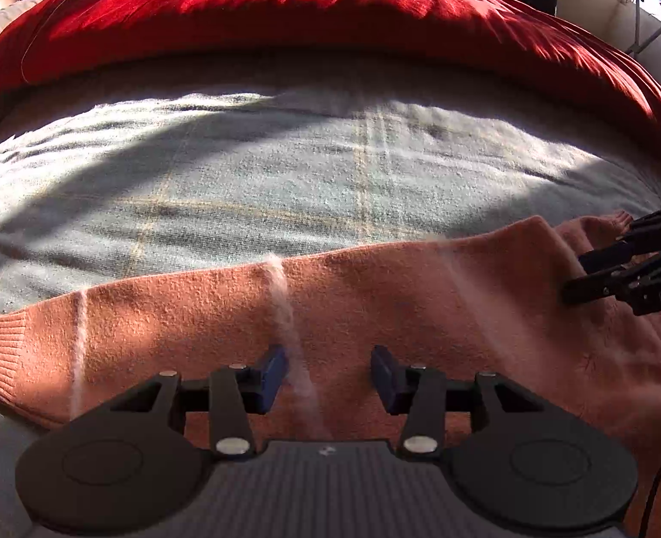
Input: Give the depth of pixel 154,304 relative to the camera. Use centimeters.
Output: 16.9
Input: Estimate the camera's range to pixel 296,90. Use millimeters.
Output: 306
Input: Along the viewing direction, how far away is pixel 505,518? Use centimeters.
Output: 3.5
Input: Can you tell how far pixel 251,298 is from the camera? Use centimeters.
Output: 17.8
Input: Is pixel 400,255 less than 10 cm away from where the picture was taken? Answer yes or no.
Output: No.
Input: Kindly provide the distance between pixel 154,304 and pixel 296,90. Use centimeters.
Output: 26.3
